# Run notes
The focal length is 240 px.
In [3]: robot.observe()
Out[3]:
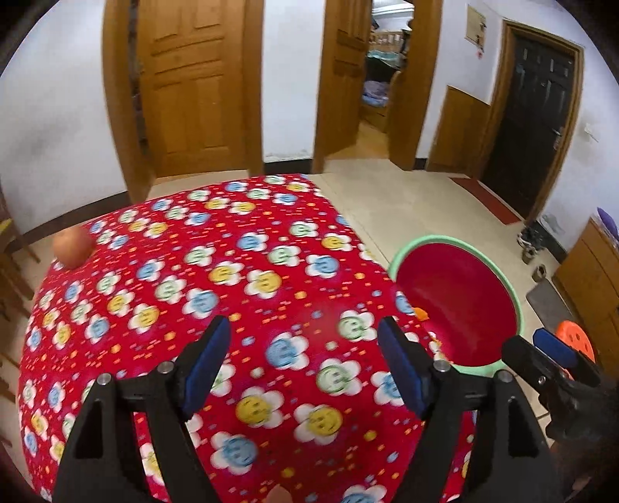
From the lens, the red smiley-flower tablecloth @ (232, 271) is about 0.27 m away.
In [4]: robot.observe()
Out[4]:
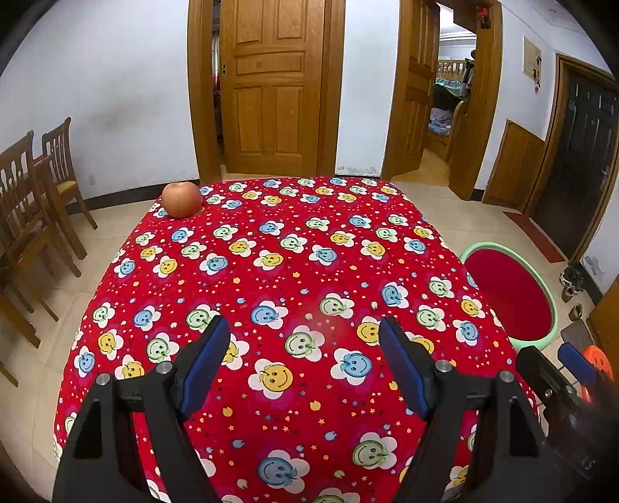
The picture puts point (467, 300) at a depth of 0.26 m.
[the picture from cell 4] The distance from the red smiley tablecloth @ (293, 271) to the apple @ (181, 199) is 0.24 m.
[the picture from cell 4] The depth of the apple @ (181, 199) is 0.36 m.
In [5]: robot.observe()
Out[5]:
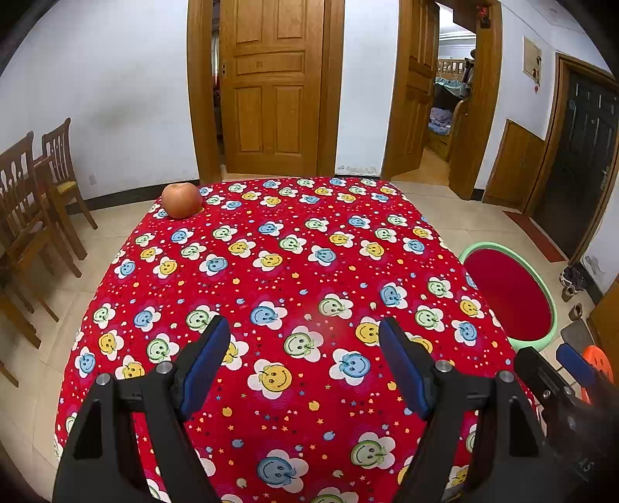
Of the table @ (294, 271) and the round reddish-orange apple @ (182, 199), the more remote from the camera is the round reddish-orange apple.
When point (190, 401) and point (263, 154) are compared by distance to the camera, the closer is point (190, 401).
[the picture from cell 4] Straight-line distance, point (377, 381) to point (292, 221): 0.27 m.
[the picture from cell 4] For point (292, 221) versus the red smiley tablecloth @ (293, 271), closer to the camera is the red smiley tablecloth @ (293, 271).
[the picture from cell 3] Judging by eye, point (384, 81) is 2.97 m from the camera.
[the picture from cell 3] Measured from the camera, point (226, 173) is 1.63 m away.
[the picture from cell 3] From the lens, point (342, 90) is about 1.63 m away.
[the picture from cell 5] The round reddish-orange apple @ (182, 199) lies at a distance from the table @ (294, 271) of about 0.24 m.
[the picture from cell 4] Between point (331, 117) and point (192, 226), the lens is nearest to point (192, 226).
